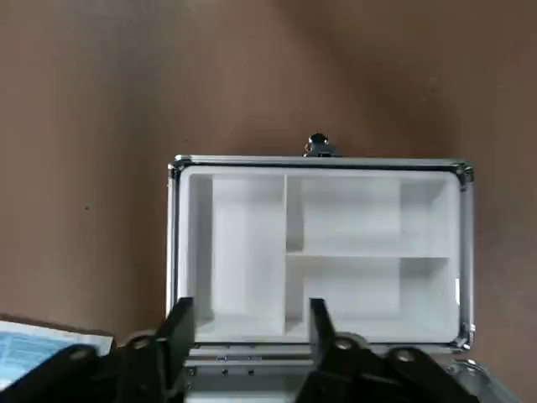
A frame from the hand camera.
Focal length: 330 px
Prompt: Align with the case: left or right?
Response: Right

Prompt: I'd like to know the vertical offset, gripper frame, from my fingers' line to the case.
Response: Up by 0.5cm

Prompt: Advance the TCP 30cm along its approach direction: would it remain short of the case? Answer yes or no.
Response: No

